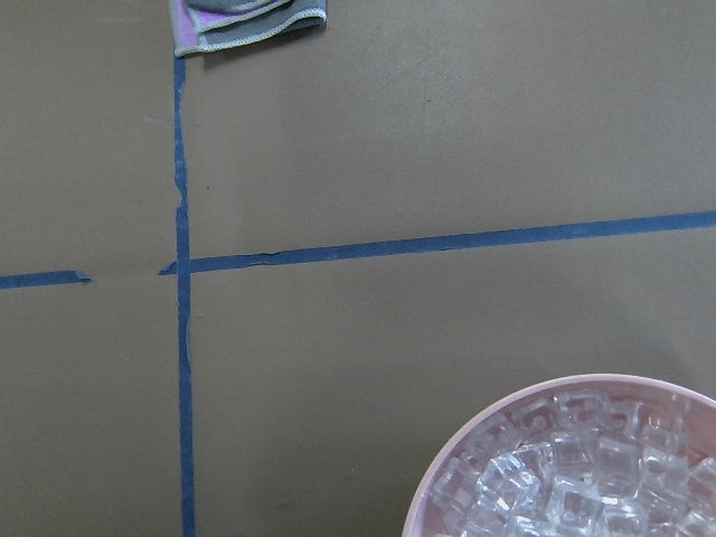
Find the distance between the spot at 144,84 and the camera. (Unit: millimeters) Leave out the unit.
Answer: 407
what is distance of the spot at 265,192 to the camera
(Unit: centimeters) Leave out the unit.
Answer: 38.4
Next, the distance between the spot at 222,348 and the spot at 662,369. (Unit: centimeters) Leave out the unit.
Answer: 29.9
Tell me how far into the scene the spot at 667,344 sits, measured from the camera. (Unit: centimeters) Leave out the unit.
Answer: 33.8
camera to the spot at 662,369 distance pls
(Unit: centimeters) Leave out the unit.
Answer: 33.6
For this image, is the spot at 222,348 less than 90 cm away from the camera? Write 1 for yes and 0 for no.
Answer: 1
